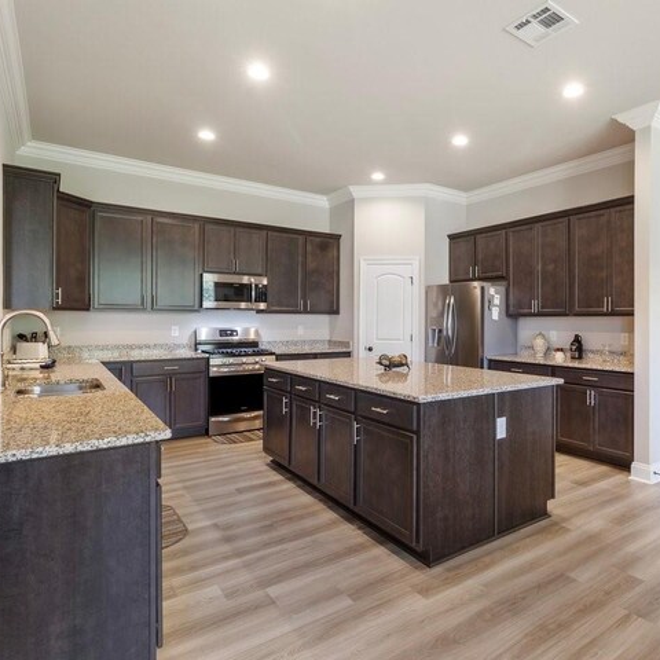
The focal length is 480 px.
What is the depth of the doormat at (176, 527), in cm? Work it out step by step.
Edges: (168, 504), (168, 548)
Physical span ≈ 26.7 cm
Apparent span = 548 - 504 = 44 px
Depth = focal length * physical span / apparent span = 480 * 26.7 / 44 = 291.3 cm
